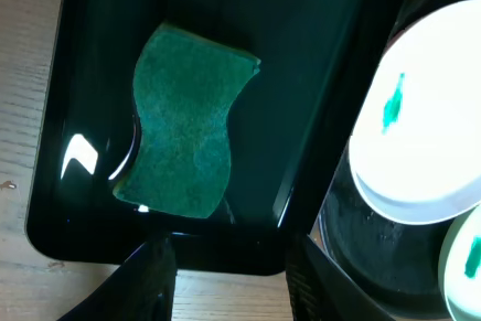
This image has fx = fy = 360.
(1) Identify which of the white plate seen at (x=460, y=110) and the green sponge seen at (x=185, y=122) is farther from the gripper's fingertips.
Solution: the white plate
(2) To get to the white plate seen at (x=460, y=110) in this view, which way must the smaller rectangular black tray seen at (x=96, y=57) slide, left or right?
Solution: right
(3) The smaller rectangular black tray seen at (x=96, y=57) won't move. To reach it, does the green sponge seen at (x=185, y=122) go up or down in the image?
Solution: up
